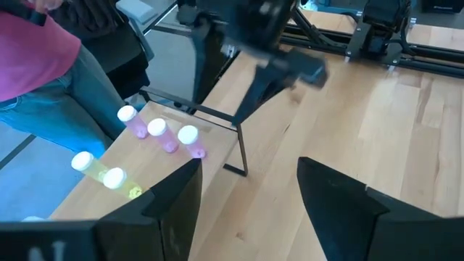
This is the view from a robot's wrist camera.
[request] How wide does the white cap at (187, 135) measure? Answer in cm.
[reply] 2.9
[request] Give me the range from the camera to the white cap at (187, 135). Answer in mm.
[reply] 318
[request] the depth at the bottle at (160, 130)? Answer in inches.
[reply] 13.1
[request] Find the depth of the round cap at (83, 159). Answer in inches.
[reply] 12.7
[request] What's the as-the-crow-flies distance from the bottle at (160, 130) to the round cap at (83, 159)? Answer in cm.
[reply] 11.3
